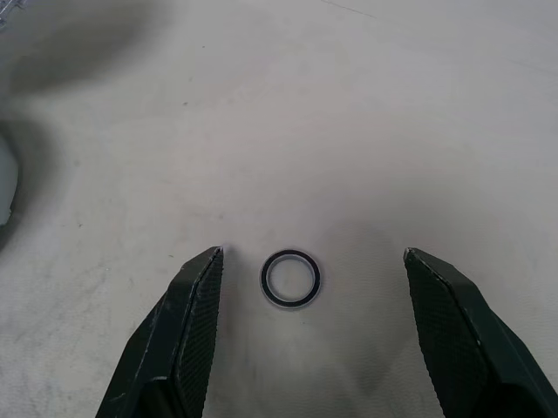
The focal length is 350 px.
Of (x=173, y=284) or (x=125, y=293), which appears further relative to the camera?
(x=125, y=293)

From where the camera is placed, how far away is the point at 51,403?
95 millimetres

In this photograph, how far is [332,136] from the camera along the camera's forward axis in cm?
13.6

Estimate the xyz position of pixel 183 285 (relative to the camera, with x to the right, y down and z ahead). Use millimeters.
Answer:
(-21, 18, 79)

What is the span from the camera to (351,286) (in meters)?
0.11

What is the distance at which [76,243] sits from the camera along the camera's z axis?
0.12 m

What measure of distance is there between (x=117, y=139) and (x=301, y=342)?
4.02 inches

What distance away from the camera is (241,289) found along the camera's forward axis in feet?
0.36

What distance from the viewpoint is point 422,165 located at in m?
0.13

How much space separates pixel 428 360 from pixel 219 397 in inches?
2.24

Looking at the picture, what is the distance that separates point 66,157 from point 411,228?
13.0cm

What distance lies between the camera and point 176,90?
148mm

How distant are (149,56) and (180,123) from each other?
4.4 cm

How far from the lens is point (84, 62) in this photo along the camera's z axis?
6.04 inches

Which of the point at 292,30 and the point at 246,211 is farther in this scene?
the point at 292,30

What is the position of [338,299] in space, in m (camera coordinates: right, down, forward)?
(0.020, 0.029, 0.107)

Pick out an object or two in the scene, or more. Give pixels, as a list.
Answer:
- small black ring (290, 279)

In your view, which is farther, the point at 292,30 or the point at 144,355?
the point at 292,30
